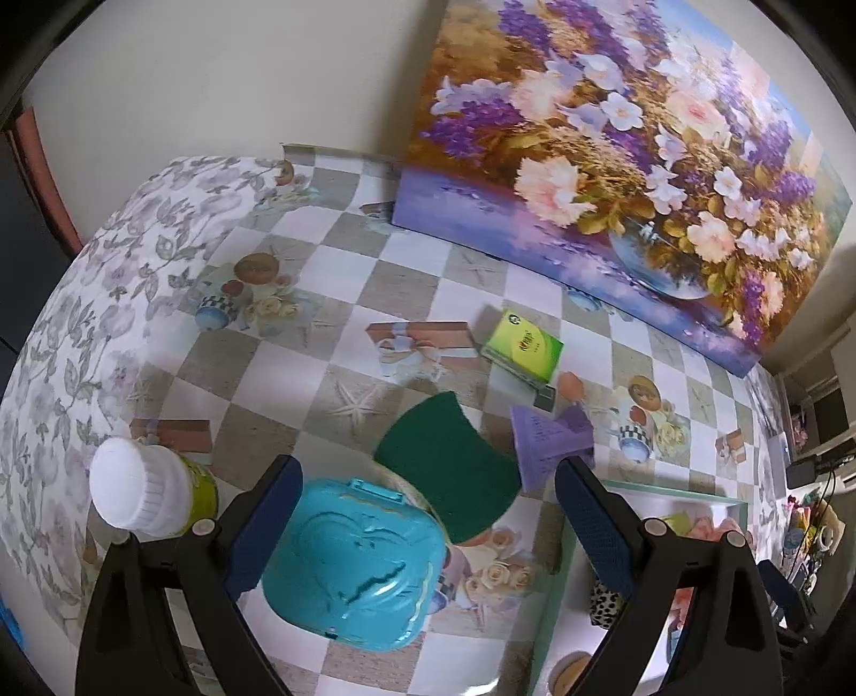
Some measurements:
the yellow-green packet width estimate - 6.2 cm
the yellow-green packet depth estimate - 27.0 cm
